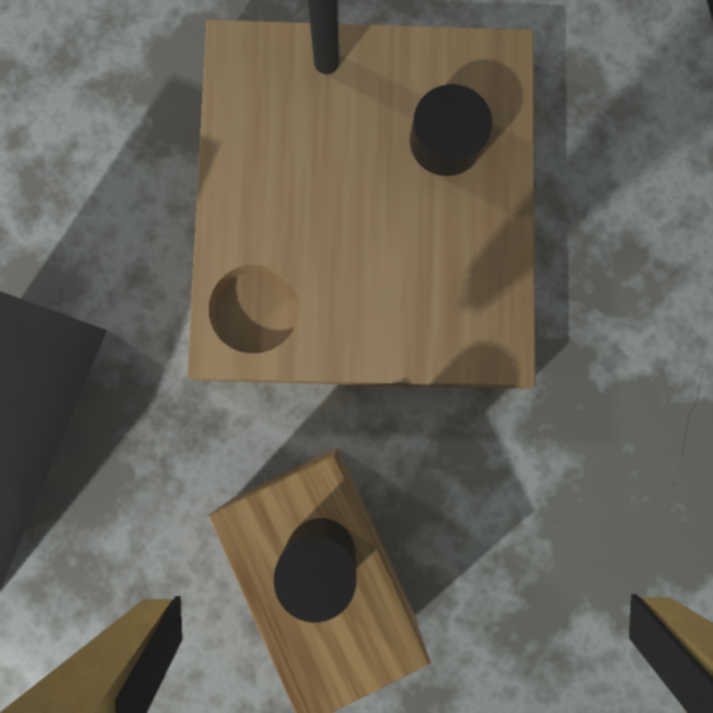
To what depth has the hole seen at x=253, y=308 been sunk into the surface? 0.009m
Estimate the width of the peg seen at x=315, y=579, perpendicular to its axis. 0.020m
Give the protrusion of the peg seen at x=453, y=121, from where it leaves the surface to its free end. 0.013m
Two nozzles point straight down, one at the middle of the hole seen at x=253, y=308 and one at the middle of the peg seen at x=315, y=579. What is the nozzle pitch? 0.078m
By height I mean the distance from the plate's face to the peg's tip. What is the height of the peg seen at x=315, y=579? 0.027m
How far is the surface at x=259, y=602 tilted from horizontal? 0 degrees
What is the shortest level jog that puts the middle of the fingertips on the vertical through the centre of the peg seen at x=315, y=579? 0.019m
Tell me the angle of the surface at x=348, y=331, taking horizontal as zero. 0 degrees
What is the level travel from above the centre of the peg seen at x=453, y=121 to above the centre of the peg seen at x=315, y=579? 0.139m
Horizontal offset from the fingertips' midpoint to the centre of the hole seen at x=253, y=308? 0.086m
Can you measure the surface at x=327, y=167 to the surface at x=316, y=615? 0.140m
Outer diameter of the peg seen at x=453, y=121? 0.025m
